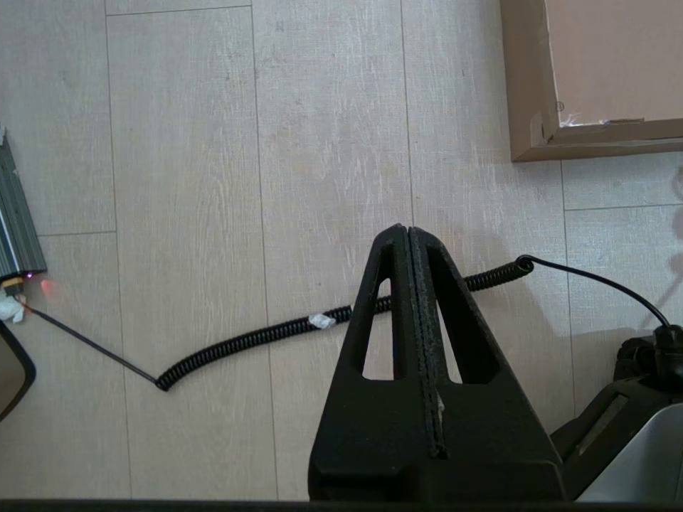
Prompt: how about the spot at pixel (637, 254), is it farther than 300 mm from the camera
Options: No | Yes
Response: Yes

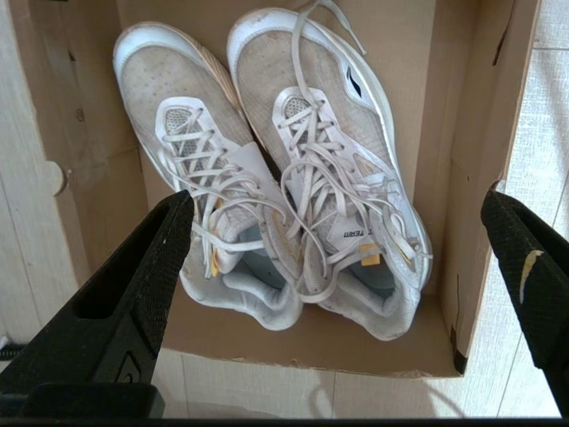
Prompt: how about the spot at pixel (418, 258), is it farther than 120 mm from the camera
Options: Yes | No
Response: Yes

